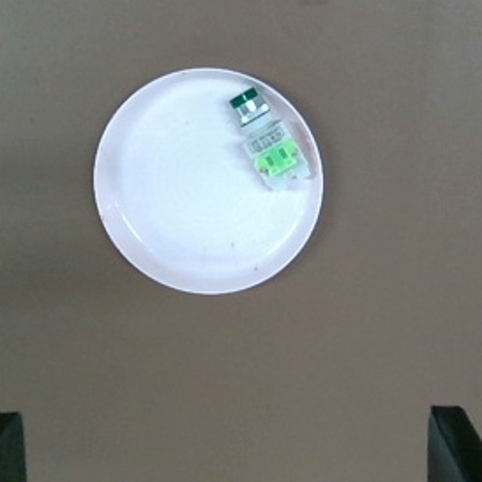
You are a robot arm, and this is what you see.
(1) Check whether the small white plate measures more than 80mm from side to side.
1) No
2) Yes
Solution: 2) Yes
(2) depth of the small white plate
1) 154mm
2) 570mm
3) 296mm
4) 80mm
Solution: 2) 570mm
